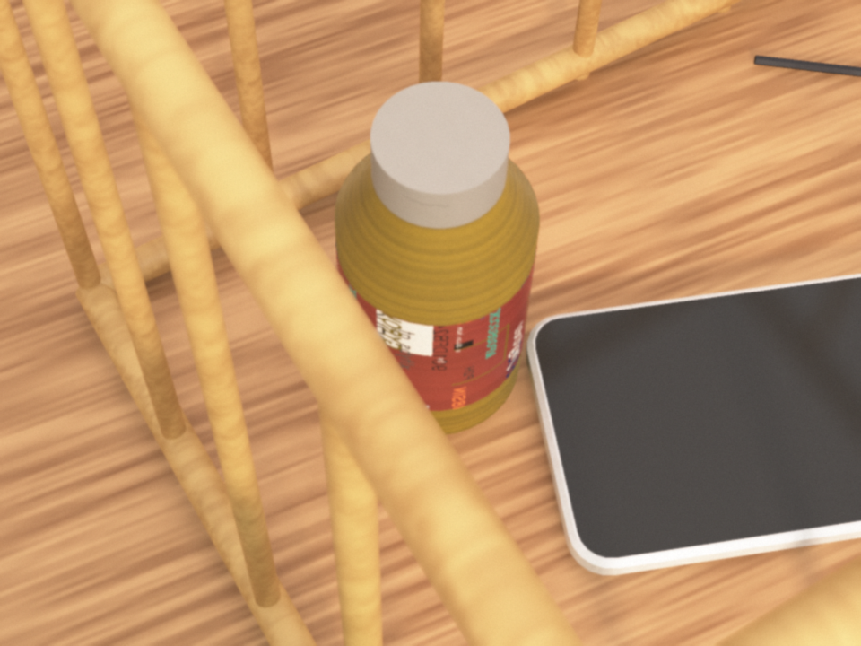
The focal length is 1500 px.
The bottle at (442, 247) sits 329 mm from the camera.
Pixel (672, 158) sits 442 mm from the camera.
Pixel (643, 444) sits 387 mm from the camera.
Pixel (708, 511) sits 378 mm from the camera.
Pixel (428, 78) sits 413 mm from the camera.
